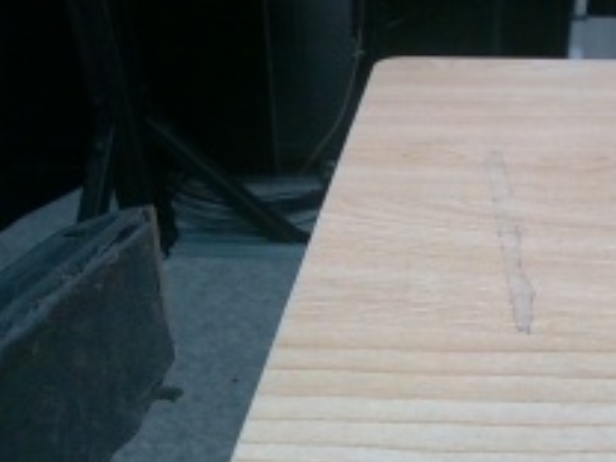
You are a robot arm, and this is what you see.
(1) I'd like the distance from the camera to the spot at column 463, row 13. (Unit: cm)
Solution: 157 cm
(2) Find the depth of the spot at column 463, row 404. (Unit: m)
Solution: 0.18 m
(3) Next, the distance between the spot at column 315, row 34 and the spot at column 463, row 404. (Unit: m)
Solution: 1.34 m
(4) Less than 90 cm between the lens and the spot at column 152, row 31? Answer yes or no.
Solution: No
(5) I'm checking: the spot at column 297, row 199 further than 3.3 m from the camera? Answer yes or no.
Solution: No
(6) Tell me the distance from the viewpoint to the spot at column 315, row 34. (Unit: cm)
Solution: 143 cm
